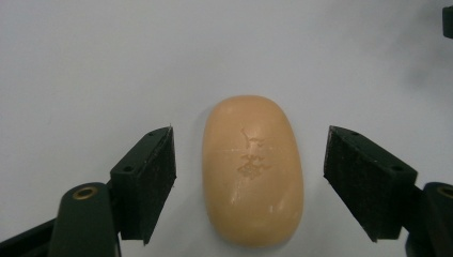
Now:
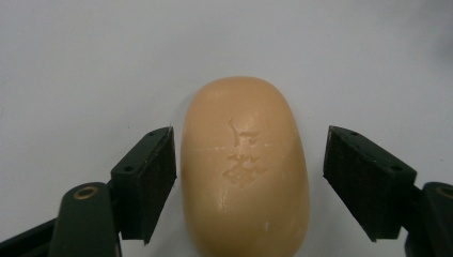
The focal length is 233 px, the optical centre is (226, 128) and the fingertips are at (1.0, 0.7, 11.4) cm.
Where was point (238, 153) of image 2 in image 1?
[249, 154]
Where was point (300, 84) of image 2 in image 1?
[297, 102]
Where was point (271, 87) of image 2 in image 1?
[274, 104]
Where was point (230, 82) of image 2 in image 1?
[241, 100]
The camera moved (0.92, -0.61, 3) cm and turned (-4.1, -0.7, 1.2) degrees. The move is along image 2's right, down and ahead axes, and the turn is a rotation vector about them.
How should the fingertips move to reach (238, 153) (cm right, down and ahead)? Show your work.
Same point in image 1: (249, 154)
Lens distortion: small
Corrected for the turn = (249, 154) rotated by (4.1, 0.7, -1.2) degrees = (252, 137)
Shift in y = 137 - 153 = -16 px
Pixels from centre = 137 - 128 = 9 px
Depth = (focal length * move down - pixels from centre * move ahead) / shift = (233 * (-0.61) - 9 * 3) / (-16) = (-142.13 - 27) / (-16) = -169.13 / (-16) = 10.6 cm
Right of the camera = (x - centre x) * depth / focal length = (238 - 226) * 10.6 / 233 = 0.5 cm
Down from the camera = (y - centre y) * depth / focal length = (153 - 128) * 10.6 / 233 = 1.1 cm
Offset = (right, down, depth) - fingertips = (0.5, 1.1, 10.6) - (1.0, 0.7, 11.4) = (-0.5, 0.4, -0.8) cm
Is that point where the fingertips would close? yes
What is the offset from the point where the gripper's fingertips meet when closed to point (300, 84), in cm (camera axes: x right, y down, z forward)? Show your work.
Same point in image 1: (297, 102)
Lens distortion: small
Corrected for the turn = (297, 102) rotated by (4.1, 0.7, -1.2) degrees = (300, 83)
Shift in y = 83 - 84 = -1 px, too small to triangulate
Depth by eye: about 14.3 cm
Right of the camera = (x - centre x) * depth / focal length = (300 - 226) * 14.3 / 233 = 4.5 cm
Down from the camera = (y - centre y) * depth / focal length = (84 - 128) * 14.3 / 233 = -2.7 cm
Offset = (right, down, depth) - fingertips = (4.5, -2.7, 14.3) - (1.0, 0.7, 11.4) = (3.5, -3.4, 2.9) cm
Is that point where the fingertips would close? no
